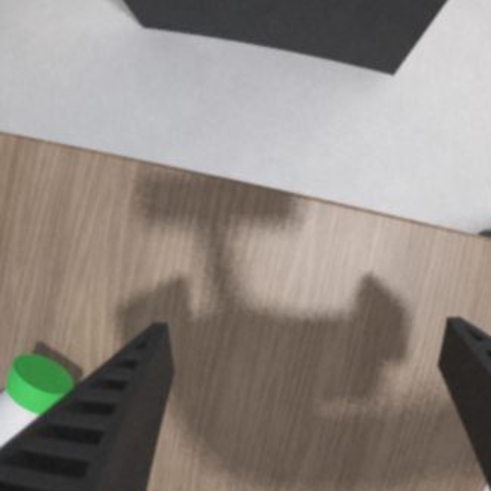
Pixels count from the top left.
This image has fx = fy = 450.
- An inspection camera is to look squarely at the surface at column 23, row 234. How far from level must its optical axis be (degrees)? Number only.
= 90
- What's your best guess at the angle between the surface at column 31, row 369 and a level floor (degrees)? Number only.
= 90
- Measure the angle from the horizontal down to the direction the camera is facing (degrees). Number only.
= 84
